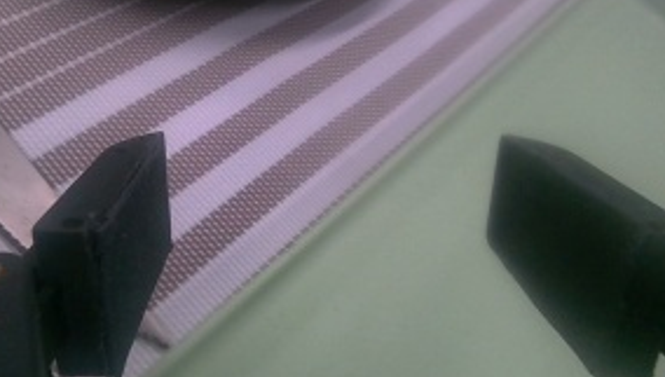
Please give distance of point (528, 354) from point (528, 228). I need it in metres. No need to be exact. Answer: 0.09m
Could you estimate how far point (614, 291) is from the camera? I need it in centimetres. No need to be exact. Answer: 8cm
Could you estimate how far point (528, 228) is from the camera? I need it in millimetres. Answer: 97mm
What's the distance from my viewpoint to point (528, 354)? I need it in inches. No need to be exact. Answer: 7in
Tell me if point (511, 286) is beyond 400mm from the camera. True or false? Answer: false
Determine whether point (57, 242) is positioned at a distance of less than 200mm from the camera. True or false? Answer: true
